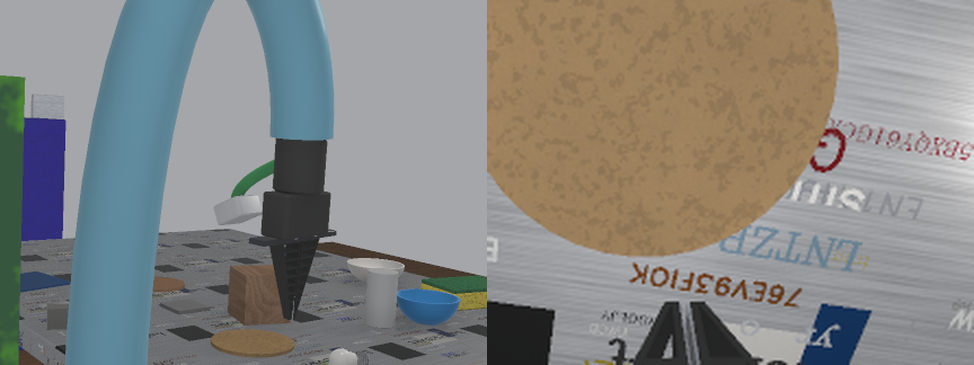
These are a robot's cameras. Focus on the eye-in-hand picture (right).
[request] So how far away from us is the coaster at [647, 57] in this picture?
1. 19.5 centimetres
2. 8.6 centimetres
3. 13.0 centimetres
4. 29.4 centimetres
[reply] 3
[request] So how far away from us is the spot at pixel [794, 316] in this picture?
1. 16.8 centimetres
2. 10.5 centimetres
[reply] 1
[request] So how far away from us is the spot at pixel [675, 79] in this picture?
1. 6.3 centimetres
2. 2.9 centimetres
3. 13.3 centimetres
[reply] 3
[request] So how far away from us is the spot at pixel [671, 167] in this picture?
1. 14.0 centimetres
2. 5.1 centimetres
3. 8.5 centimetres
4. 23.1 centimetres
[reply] 1
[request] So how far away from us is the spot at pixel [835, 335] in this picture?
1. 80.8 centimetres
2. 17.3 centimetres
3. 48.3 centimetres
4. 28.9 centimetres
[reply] 2
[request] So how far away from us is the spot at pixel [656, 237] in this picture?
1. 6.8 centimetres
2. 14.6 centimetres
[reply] 2
